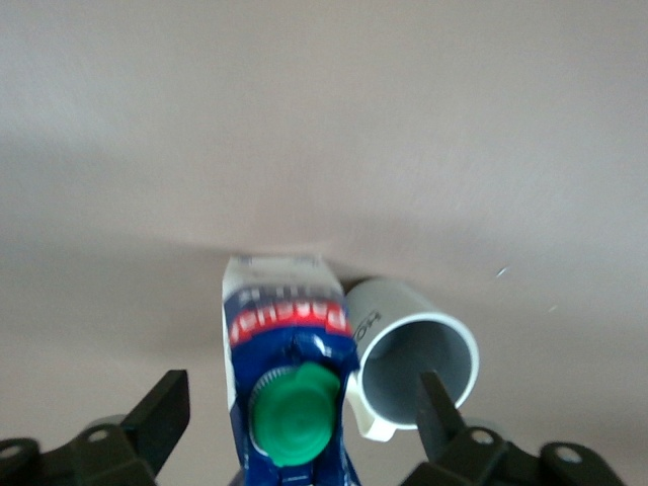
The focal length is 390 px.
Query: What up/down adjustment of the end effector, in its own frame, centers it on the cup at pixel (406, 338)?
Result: Down: 31 mm
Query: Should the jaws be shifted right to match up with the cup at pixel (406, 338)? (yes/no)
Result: Yes
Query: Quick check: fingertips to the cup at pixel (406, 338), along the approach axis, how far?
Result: 171 mm
